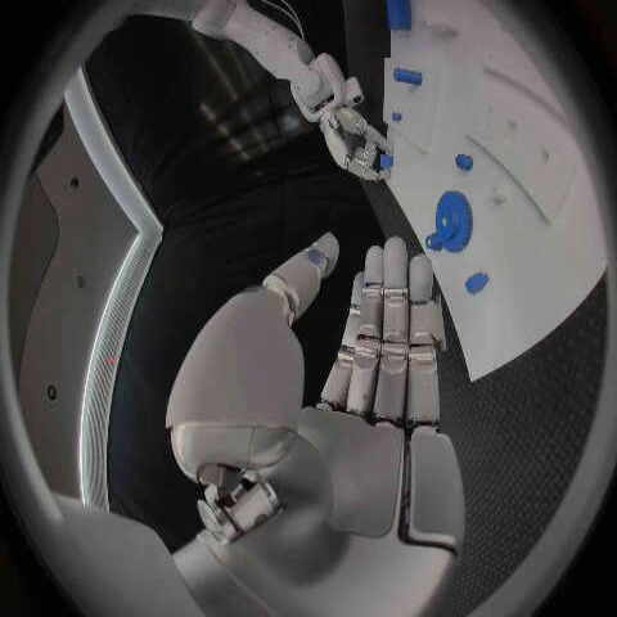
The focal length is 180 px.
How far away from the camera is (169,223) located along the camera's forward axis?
58.45 inches

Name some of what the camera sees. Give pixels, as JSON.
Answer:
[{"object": "board", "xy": [527, 244]}, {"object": "gear", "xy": [450, 216]}]

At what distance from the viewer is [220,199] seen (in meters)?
1.423

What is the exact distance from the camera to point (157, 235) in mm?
1384
